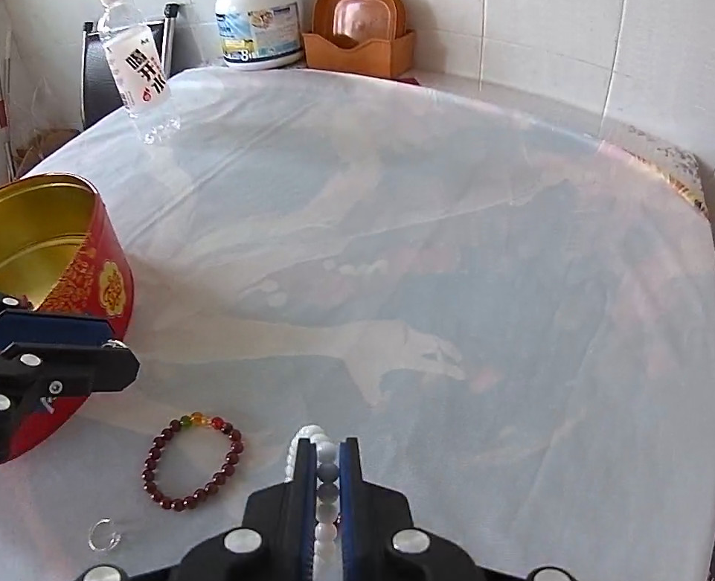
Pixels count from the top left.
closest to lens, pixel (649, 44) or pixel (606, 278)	Pixel (606, 278)
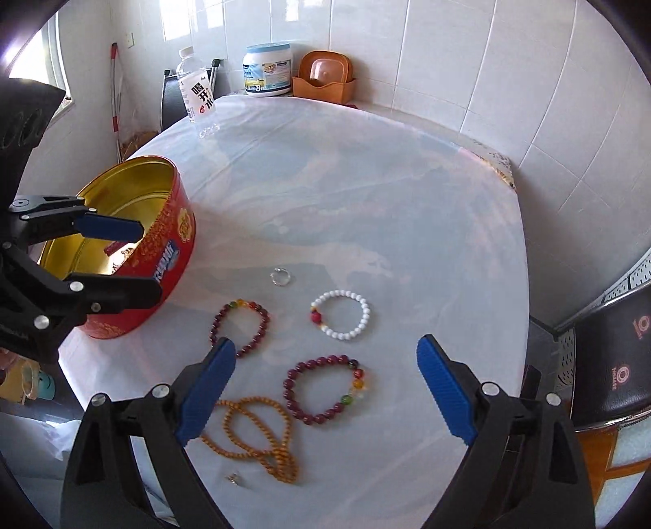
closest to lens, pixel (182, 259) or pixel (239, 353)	Pixel (239, 353)
